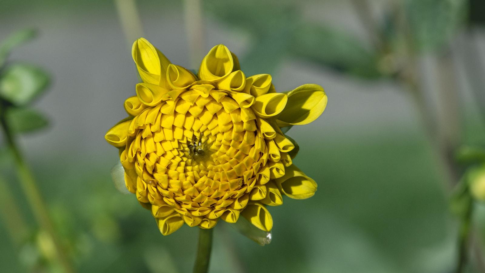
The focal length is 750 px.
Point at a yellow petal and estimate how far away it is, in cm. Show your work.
Location: (303, 105)
Endpoints: (278, 124), (323, 90)
Size in pixels = √((323 - 278)² + (124 - 90)²) = 56 px
Real size ≈ 1.8 cm
Depth = focal length · real size / size in pixels = 750 · 1.8 / 56 = 24.1 cm
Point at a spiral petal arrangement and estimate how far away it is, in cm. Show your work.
Location: (210, 141)
Endpoints: (115, 125), (315, 181)
Size in pixels = √((315 - 115)² + (181 - 125)²) = 208 px
Real size ≈ 6.3 cm
Depth = focal length · real size / size in pixels = 750 · 6.3 / 208 = 22.7 cm
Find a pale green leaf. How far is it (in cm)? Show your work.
Location: (25, 120)
Endpoints: (6, 117), (48, 123)
Size in pixels = √((48 - 6)² + (123 - 117)²) = 42 px
Real size ≈ 1.7 cm
Depth = focal length · real size / size in pixels = 750 · 1.7 / 42 = 30.4 cm
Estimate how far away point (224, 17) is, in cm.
38.5
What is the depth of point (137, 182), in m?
0.232
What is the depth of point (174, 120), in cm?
22.9
